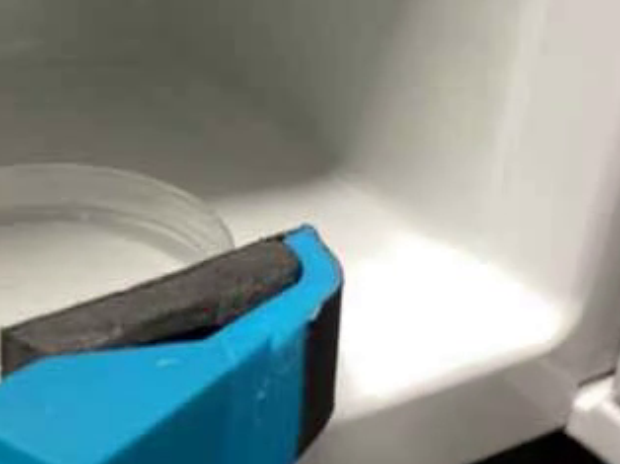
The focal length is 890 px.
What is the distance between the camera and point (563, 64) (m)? 0.238 m.
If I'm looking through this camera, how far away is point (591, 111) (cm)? 23.4 cm.
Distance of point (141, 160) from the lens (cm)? 33.4 cm.
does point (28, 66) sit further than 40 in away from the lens No.
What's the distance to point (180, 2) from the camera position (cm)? 41.6 cm.
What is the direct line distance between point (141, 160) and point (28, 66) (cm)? 12.1 cm.
